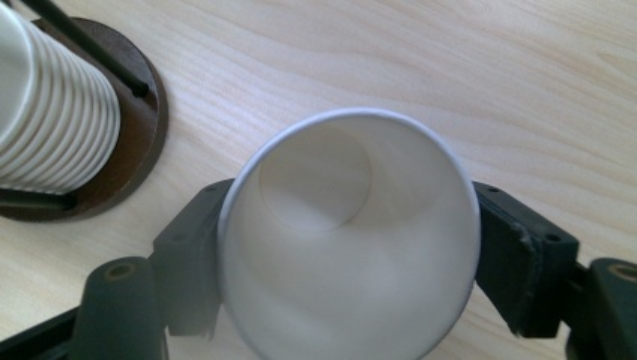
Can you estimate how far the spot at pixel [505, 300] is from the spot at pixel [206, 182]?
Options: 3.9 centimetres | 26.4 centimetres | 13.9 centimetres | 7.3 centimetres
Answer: 13.9 centimetres
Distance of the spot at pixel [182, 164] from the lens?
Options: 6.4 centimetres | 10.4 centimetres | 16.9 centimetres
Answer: 16.9 centimetres
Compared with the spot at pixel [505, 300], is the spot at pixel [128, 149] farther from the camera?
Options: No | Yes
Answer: Yes
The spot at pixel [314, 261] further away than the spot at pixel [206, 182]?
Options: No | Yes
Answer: No
